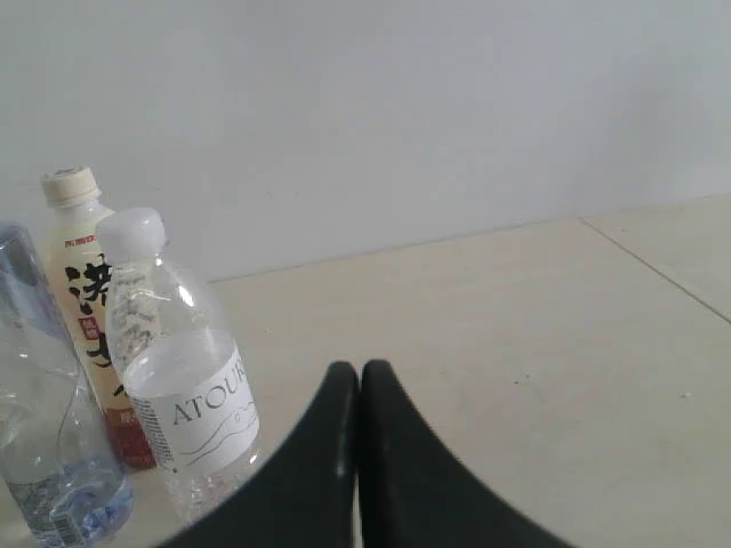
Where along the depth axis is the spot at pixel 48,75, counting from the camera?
~22.6 in
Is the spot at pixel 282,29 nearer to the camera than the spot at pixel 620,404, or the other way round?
The spot at pixel 620,404
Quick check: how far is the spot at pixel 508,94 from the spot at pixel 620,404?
~14.3 in
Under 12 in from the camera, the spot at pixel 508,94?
No
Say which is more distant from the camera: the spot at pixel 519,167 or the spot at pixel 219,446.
The spot at pixel 519,167
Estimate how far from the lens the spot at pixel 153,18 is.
~22.2 in
